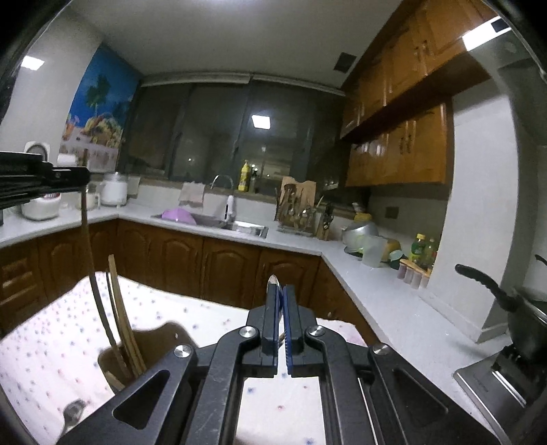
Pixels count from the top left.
the holder at (161, 342) → pixel (203, 120) length	211.1 cm
the holder at (161, 342) camera distance	18.3 cm
closer to viewer the utensil rack at (297, 205) vs pixel (180, 333)	pixel (180, 333)
pixel (297, 376) depth estimate	6.8 cm
